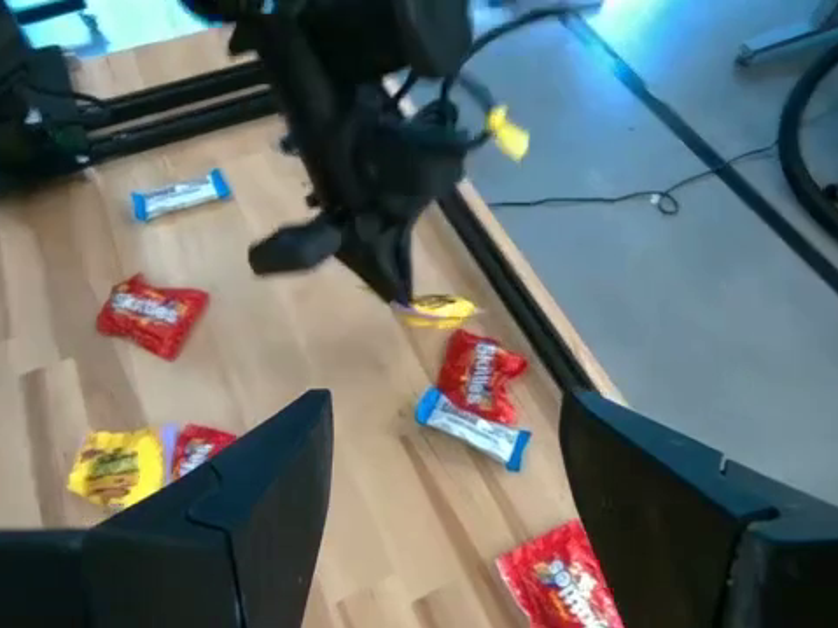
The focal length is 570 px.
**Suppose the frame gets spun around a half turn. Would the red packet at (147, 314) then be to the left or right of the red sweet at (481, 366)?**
right

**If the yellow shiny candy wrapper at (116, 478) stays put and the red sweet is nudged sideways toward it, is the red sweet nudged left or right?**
left

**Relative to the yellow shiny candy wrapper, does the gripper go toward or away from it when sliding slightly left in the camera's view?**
toward

